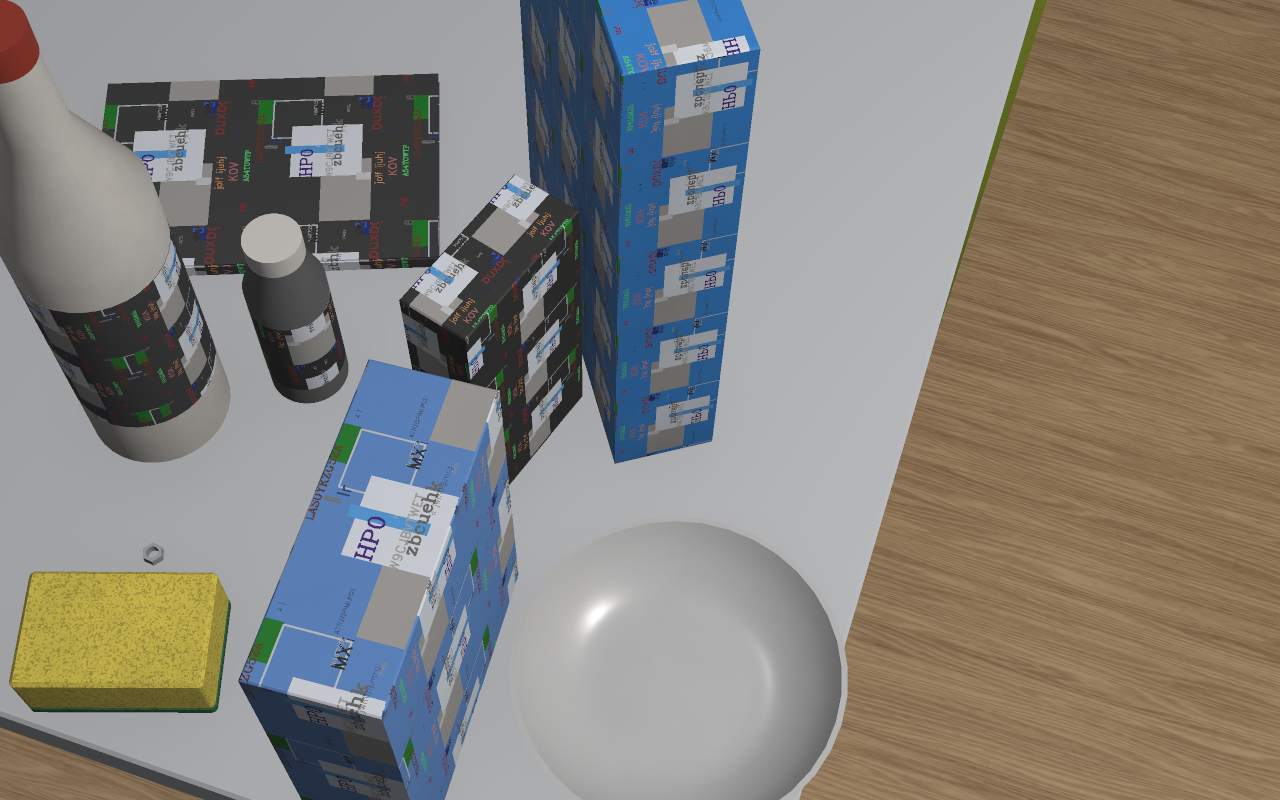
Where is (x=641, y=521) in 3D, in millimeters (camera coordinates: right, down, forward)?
(1, 63, 862)

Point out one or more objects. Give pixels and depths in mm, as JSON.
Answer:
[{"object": "sponge", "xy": [122, 642], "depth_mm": 814}, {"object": "nut", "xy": [149, 550], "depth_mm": 878}]

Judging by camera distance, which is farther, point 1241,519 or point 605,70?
point 1241,519

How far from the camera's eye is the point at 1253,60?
2032mm

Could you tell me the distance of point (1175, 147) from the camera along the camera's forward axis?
1.963 metres

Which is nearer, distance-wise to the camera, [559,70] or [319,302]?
[559,70]

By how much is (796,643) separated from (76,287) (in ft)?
1.274

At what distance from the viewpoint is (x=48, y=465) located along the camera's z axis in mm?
905

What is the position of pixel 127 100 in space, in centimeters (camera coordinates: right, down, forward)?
(-31.2, -18.3, 101.9)

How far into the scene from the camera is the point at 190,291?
837 millimetres

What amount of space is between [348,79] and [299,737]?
1.578 feet

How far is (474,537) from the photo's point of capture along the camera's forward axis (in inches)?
28.86

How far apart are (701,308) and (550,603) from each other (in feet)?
0.565

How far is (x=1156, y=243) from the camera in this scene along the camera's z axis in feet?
6.213

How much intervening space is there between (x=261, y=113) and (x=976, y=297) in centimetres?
103.3

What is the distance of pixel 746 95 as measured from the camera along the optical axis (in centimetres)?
66.6

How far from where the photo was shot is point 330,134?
1.009 meters

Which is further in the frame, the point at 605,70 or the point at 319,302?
the point at 319,302
